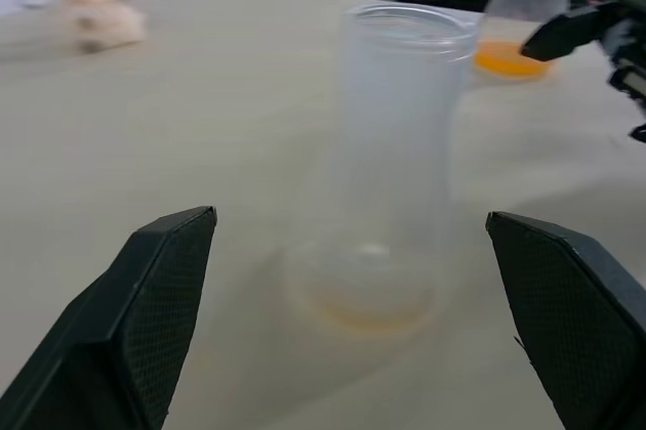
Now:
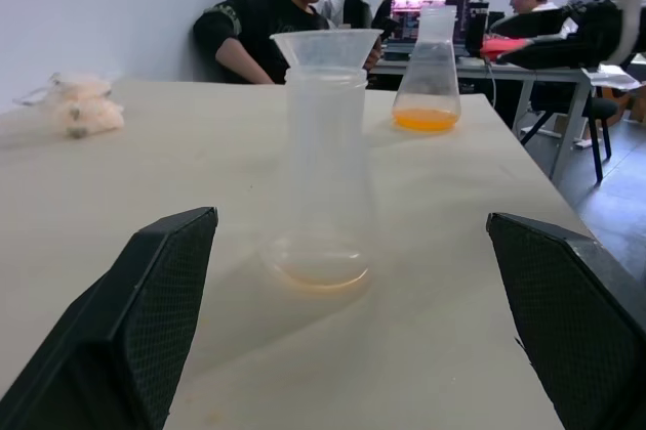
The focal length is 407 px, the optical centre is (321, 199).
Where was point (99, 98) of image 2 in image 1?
[116, 4]
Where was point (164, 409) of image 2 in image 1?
on the gripper
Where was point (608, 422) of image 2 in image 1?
on the gripper
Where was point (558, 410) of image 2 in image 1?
on the gripper
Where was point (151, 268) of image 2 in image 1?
on the gripper
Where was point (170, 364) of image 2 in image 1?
on the gripper
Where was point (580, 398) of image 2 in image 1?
on the gripper
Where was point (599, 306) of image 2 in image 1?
on the gripper
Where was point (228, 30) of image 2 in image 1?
out of view
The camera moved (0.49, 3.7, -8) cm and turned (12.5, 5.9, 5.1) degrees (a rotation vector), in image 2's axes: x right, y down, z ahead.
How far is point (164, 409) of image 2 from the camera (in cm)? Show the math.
In image 1: it moves with the camera, so can't triangulate
Estimated depth: about 7.1 cm
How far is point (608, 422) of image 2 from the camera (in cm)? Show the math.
In image 1: it moves with the camera, so can't triangulate
Estimated depth: about 6.2 cm
